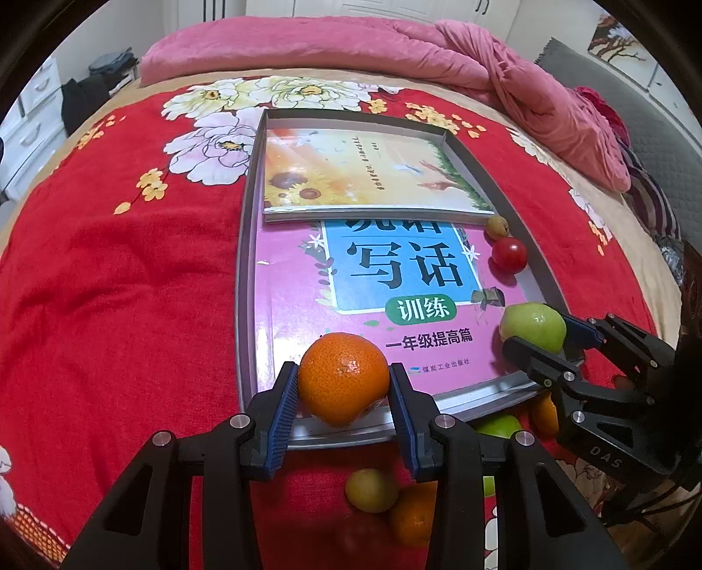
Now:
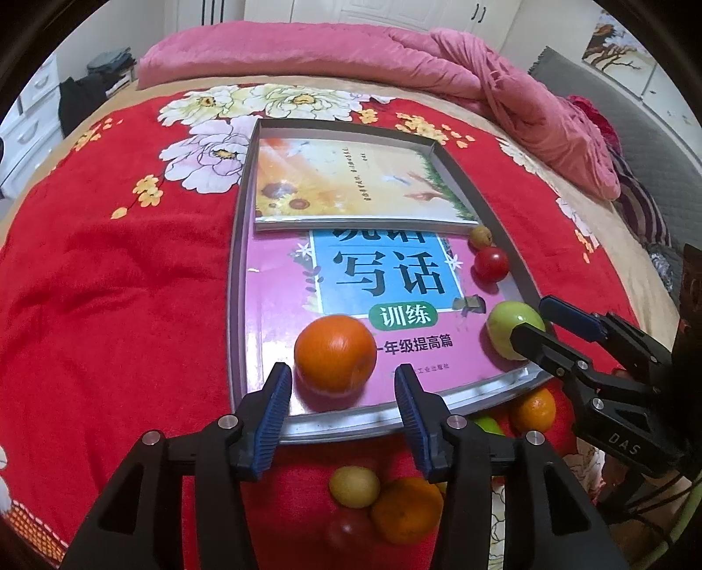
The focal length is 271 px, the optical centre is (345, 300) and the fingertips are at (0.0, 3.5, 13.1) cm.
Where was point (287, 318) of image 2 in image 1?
[299, 313]
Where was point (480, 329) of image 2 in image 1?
[499, 322]
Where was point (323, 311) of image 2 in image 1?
[337, 304]
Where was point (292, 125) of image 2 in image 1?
[300, 115]
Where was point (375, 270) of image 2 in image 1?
[391, 261]
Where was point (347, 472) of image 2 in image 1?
[364, 475]
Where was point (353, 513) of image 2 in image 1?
[369, 517]
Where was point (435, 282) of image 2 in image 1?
[453, 274]
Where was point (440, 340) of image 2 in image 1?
[459, 334]
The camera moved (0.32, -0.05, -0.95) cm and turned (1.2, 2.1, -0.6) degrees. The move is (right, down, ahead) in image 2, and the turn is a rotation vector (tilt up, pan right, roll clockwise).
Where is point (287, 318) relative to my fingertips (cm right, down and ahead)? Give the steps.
Same point in image 1: (299, 313)
Lens distortion: small
Without the rotation = (299, 313) rotated by (-1.2, -2.1, 0.6) degrees = (288, 318)
Shift in x = 288 - 287 = 1 px, too small to triangulate
Depth ≈ 16.3 cm
Right of the camera = (x - centre x) * depth / focal length = (287 - 345) * 16.3 / 271 = -3.5 cm
Down from the camera = (y - centre y) * depth / focal length = (318 - 300) * 16.3 / 271 = 1.1 cm
From the fingertips = (right, down, depth) - fingertips = (-3.5, 1.1, 16.3) - (0.0, 3.5, 13.1) = (-3.5, -2.4, 3.2) cm
Is that point where the fingertips would close? no
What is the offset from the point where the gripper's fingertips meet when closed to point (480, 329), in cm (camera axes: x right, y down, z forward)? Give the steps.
Same point in image 1: (499, 322)
Lens distortion: too large to triangulate
Depth ≈ 18.9 cm
Right of the camera ≈ 10.3 cm
Down from the camera ≈ 2.2 cm
From the fingertips = (right, down, depth) - fingertips = (10.3, 2.2, 18.9) - (0.0, 3.5, 13.1) = (10.3, -1.3, 5.8) cm
Is that point where the fingertips would close? no
